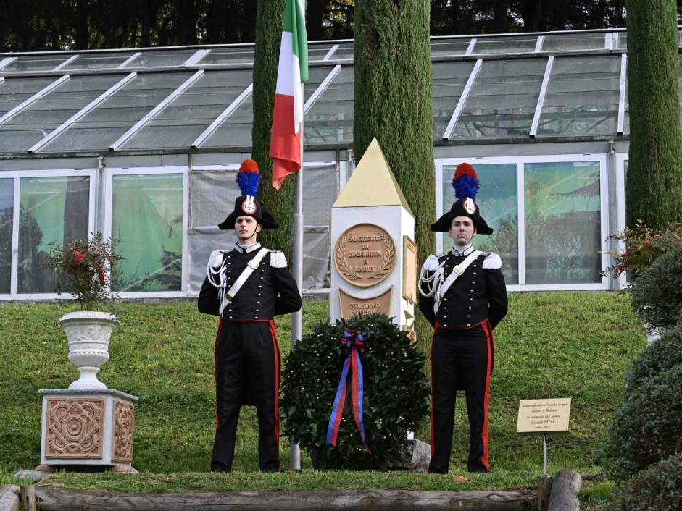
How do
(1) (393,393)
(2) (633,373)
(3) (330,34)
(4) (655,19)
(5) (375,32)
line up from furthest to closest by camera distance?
1. (3) (330,34)
2. (4) (655,19)
3. (5) (375,32)
4. (1) (393,393)
5. (2) (633,373)

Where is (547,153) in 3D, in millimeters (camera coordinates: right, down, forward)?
(2485, -1225, 14685)

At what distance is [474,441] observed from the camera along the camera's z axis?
738cm

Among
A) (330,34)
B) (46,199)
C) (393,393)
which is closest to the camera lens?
(393,393)

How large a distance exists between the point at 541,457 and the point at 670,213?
3453mm

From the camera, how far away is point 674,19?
1272cm

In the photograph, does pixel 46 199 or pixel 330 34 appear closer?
pixel 46 199

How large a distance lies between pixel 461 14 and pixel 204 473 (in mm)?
20487

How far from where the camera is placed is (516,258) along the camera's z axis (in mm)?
14508

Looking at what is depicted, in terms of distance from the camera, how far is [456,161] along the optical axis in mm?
14865

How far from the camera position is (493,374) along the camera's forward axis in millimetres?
11014

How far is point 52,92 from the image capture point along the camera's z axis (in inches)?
728

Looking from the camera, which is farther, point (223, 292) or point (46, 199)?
point (46, 199)

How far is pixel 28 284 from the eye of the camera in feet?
50.1

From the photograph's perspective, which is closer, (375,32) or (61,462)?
(61,462)

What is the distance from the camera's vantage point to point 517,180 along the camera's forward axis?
1471cm

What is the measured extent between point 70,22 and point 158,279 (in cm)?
1315

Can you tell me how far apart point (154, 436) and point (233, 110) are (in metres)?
7.65

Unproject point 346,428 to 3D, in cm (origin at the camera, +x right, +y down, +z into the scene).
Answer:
(3, 106, 745)

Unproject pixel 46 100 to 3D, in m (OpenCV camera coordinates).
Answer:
(-4.33, -2.28, 18.03)

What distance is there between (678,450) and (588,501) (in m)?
1.25

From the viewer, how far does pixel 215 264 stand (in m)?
7.94

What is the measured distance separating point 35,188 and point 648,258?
27.5ft
